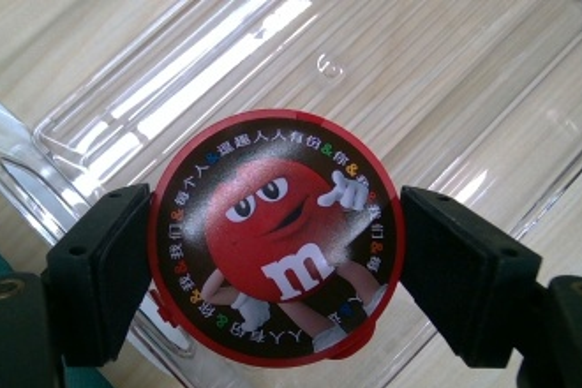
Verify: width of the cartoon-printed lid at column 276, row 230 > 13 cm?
no
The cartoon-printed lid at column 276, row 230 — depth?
Looks like 8.0 cm.
